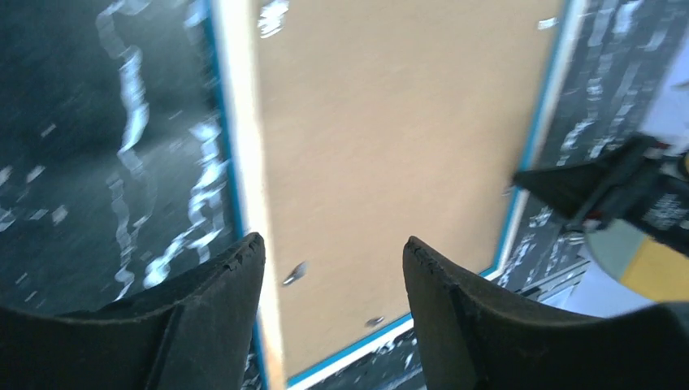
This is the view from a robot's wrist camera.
**Give the straight-line distance between the board at [400, 80] and the tool tip. In inches, please.**
The board at [400, 80] is 6.4 in away.

